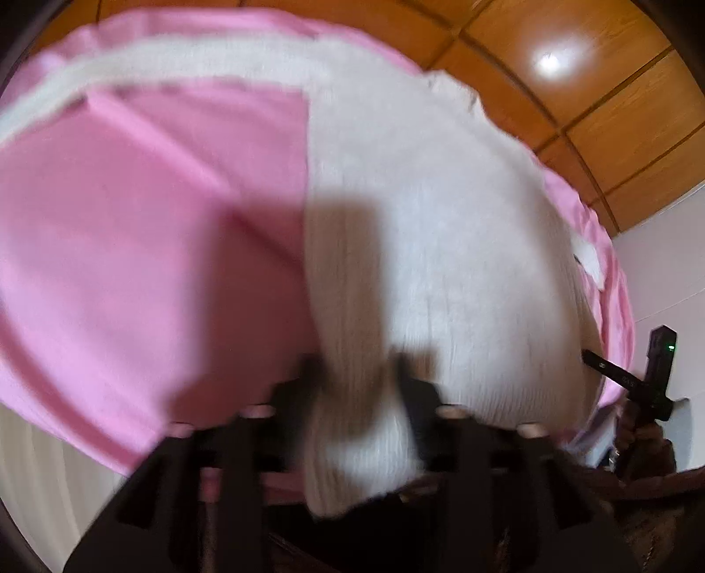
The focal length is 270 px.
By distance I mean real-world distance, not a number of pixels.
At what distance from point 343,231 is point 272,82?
157 millimetres

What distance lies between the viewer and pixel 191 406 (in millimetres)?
81

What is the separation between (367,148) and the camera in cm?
17.9

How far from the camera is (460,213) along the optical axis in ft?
0.629

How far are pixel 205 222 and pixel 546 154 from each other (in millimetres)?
744

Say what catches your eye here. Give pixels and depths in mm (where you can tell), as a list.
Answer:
- white wall (661,273)
- orange-brown tiled floor (594,102)
- pink cloth (131,246): 87 mm
- white ribbed knit garment (440,246): 170 mm

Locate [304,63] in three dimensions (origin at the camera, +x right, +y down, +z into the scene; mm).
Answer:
(-44, -230, 194)

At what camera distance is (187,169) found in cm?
10.9

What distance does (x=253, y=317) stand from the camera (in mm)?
105

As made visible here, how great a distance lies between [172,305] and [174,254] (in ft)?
0.074

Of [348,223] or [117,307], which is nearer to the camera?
[117,307]

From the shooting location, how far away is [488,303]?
0.173m

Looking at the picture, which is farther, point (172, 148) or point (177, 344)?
point (172, 148)

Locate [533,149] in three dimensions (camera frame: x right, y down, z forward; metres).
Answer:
(0.453, -0.358, 0.478)

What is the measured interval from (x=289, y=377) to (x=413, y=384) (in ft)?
0.160

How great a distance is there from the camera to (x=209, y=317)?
9.6cm

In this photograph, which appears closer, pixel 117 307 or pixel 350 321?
pixel 117 307

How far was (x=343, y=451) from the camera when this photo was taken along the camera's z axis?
0.342ft
